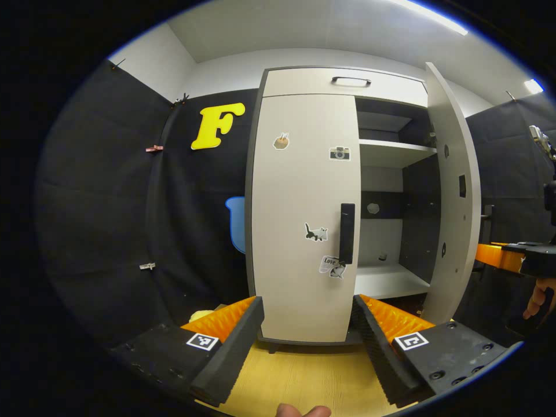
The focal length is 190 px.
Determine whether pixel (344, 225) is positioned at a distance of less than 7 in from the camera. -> no
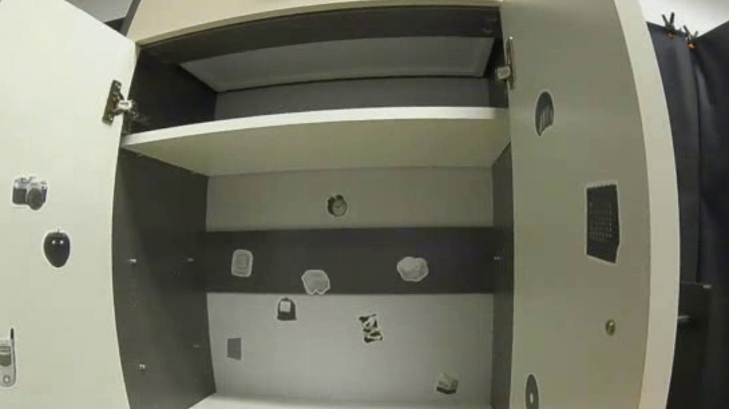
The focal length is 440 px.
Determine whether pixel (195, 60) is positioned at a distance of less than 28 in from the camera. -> yes
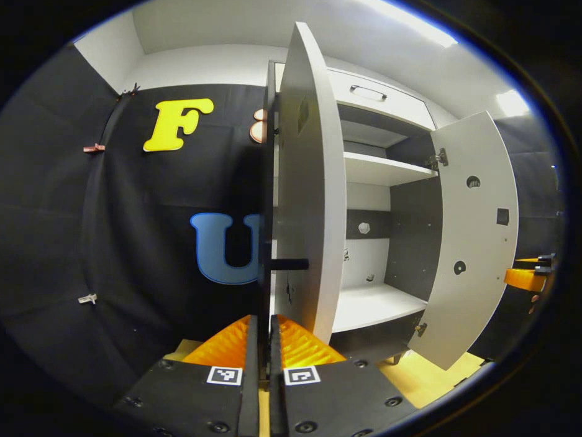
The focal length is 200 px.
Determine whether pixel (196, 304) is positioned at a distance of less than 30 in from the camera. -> yes
